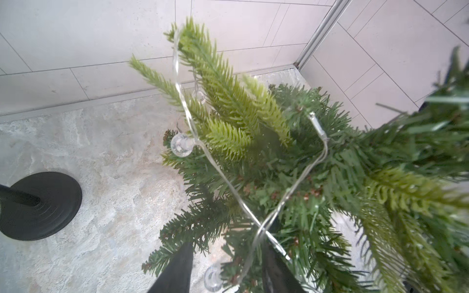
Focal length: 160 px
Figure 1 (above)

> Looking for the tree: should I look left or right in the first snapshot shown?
right
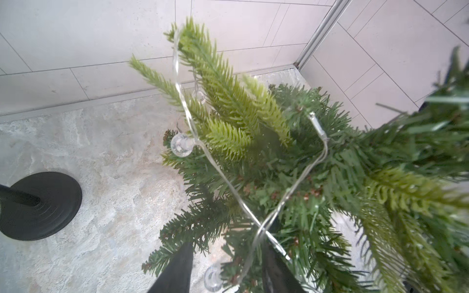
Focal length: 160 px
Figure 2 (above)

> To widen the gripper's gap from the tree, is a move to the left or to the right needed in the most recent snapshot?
left
